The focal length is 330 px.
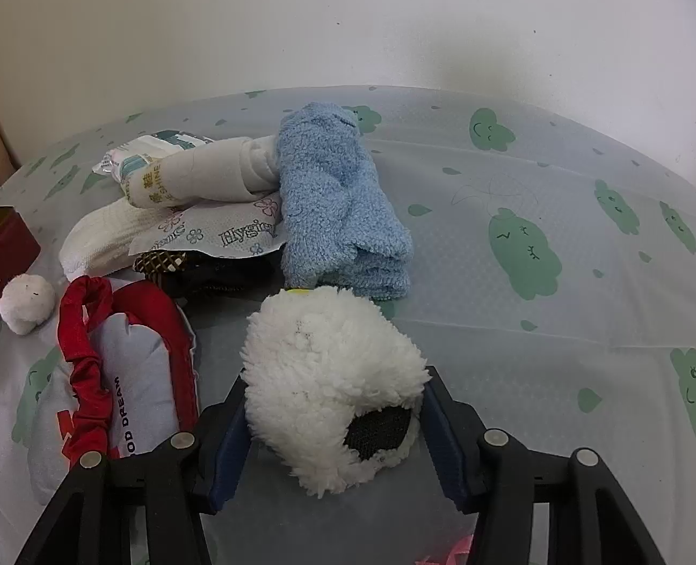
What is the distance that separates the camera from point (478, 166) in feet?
0.725

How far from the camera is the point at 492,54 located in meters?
0.255

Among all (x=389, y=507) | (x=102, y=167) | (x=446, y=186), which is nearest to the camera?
(x=389, y=507)

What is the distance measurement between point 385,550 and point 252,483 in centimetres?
5.2

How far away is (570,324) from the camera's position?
133 millimetres

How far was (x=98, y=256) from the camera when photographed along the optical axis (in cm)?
13.6

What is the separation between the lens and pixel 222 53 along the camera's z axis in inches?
12.28

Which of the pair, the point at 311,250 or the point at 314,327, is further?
the point at 311,250

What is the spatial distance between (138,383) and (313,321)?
0.235 feet

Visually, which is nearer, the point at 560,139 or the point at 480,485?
the point at 480,485

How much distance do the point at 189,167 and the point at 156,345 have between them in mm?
84

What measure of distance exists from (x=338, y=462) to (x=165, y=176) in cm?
14.7

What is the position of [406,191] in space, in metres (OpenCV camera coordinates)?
(0.037, -0.058, 0.202)

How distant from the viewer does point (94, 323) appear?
111 millimetres

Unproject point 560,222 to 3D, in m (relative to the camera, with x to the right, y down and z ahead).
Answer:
(0.138, -0.040, 0.180)

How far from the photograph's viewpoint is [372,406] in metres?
0.092

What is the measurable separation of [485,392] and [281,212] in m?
0.112

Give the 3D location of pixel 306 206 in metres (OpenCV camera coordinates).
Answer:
(-0.016, -0.031, 0.130)

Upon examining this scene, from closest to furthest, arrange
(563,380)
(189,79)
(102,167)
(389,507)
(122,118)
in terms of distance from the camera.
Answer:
1. (389,507)
2. (563,380)
3. (102,167)
4. (189,79)
5. (122,118)

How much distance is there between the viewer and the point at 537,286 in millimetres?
148

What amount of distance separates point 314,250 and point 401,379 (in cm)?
5.7

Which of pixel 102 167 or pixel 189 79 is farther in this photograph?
pixel 189 79

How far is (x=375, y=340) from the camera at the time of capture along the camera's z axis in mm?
93
